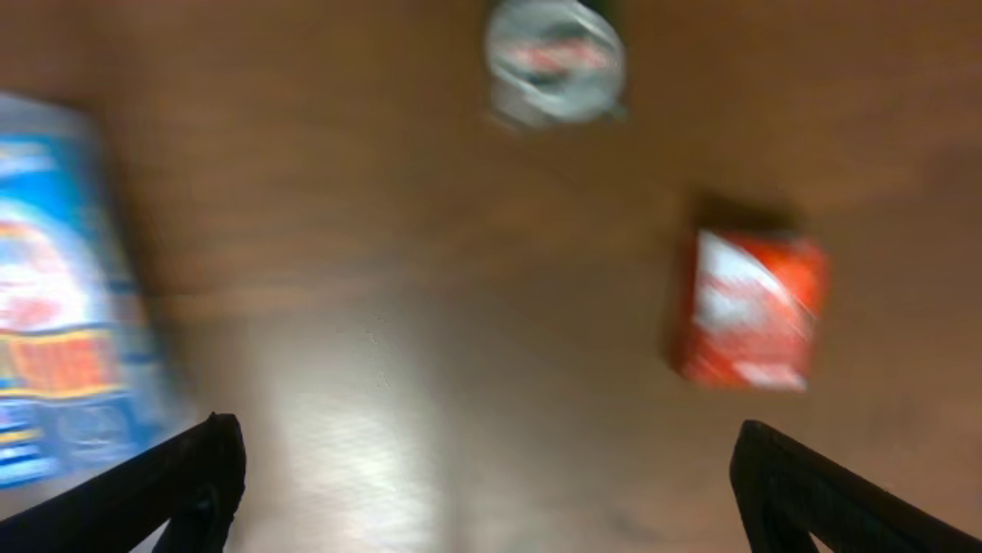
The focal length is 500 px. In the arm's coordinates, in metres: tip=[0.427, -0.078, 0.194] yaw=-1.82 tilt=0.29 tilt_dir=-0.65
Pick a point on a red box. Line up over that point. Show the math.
Red box: at (758, 275)
Spot straight below the gripper: (447, 279)
Gap right in the picture ≈ 0.172 m
Gap up in the picture ≈ 0.007 m
Picture right, in the arm's axes = (cos(yaw), sin(yaw)) = (cos(-1.82), sin(-1.82)) = (-0.247, -0.969)
Picture up, in the arm's axes = (-sin(yaw), cos(yaw)) = (0.969, -0.247)
Move = gap right × picture right + gap up × picture up = 0.172 × (-0.247, -0.969) + 0.007 × (0.969, -0.247) = (-0.036, -0.168) m
Target = tip + move = (0.427, -0.078) + (-0.036, -0.168) = (0.391, -0.246) m
Distance to move = √((-0.036)² + (-0.168)²) = 0.172 m
Lined up already (within 0.02 m)? 0.172 ≥ 0.02, so no
